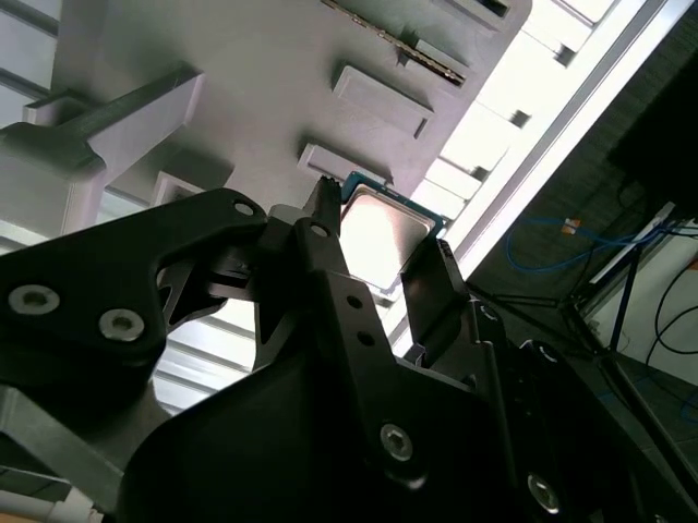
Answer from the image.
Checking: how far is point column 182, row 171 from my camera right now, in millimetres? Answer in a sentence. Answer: The depth is 242 millimeters.
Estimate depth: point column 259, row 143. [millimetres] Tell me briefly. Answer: About 260 millimeters.
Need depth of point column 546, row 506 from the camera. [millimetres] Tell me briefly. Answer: Depth: 64 millimeters.
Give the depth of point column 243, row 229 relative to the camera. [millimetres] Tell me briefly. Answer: 104 millimeters from the camera.
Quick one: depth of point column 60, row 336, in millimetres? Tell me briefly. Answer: Somewhere near 60 millimeters.
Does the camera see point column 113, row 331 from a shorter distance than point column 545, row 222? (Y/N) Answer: Y
